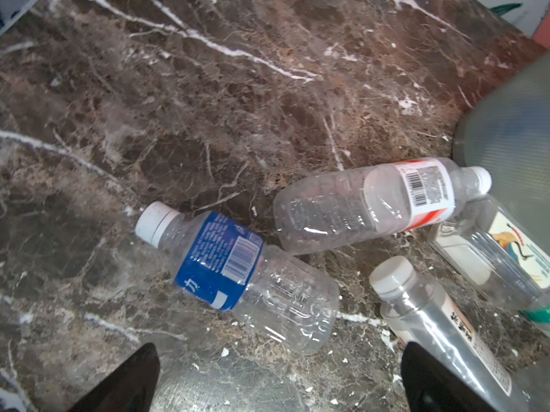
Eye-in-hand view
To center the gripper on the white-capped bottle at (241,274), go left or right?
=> left
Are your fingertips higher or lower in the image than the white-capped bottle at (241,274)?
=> lower
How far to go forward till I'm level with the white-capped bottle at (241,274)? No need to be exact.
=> 8 cm
